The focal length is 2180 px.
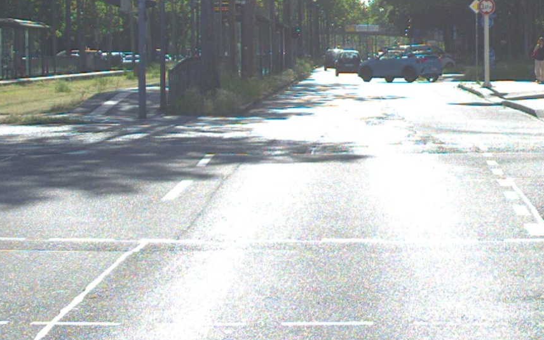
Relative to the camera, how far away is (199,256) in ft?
52.4

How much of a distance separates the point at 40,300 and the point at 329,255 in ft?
10.7

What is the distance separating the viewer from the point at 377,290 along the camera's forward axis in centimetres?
1371

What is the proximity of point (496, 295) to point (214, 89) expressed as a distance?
38.0 m

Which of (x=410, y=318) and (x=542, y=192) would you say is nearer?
(x=410, y=318)

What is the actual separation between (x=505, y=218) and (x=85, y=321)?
7516 millimetres

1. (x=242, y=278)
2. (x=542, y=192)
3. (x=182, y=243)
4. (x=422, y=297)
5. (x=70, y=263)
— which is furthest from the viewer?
(x=542, y=192)

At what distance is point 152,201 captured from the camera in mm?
21303

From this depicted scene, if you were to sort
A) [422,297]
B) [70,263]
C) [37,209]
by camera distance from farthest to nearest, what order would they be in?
1. [37,209]
2. [70,263]
3. [422,297]

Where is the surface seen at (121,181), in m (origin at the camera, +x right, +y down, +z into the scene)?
(-1.67, 0.13, 24.36)

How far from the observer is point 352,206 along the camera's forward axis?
67.6ft

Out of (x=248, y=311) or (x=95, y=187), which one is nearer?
(x=248, y=311)

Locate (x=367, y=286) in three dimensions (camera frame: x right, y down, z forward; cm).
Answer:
(61, 75, 1404)

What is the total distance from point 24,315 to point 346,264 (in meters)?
3.38

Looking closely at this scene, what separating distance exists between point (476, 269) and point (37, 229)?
4561 mm

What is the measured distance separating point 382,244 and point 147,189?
6.64 metres

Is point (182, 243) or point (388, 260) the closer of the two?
point (388, 260)

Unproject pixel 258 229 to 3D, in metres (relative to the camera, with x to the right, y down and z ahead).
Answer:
(-0.11, 0.50, 18.53)

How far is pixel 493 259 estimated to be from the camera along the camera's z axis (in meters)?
15.9

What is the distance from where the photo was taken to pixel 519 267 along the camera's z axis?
15.2 metres

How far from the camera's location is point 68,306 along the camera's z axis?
42.4 ft

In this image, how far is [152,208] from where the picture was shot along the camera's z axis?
20448mm

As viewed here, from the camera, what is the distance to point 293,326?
12034 millimetres
